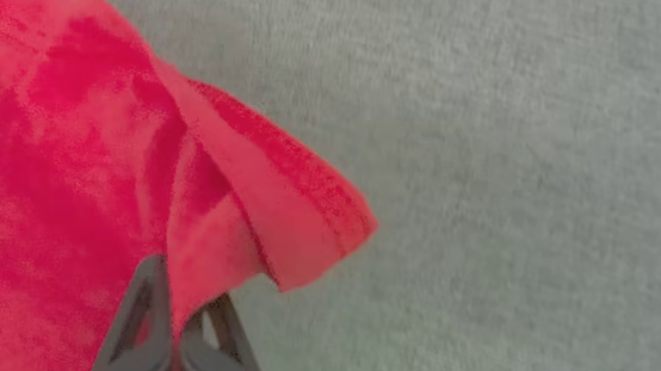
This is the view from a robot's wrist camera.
<question>How far is the spot at pixel column 456, row 332 from me, looking through this camera?
Options: 175 mm | 17 mm | 37 mm | 80 mm</question>
<answer>175 mm</answer>
<question>the spot at pixel column 389, row 271 further from lens than the spot at pixel column 65, row 251
Options: No | Yes</question>
<answer>Yes</answer>
<question>distance from camera to the spot at pixel column 597, row 323?
Options: 184 mm | 107 mm | 62 mm | 36 mm</question>
<answer>184 mm</answer>
<question>Depth estimate for the spot at pixel column 348, row 328, please.
Options: 92 mm | 168 mm</question>
<answer>168 mm</answer>
